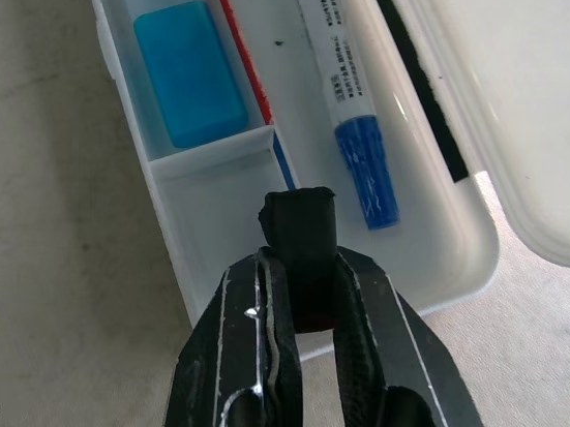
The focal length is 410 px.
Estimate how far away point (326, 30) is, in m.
0.125
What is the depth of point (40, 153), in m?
0.126
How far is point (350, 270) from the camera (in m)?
0.083
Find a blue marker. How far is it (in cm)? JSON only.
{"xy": [349, 100], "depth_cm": 12.1}
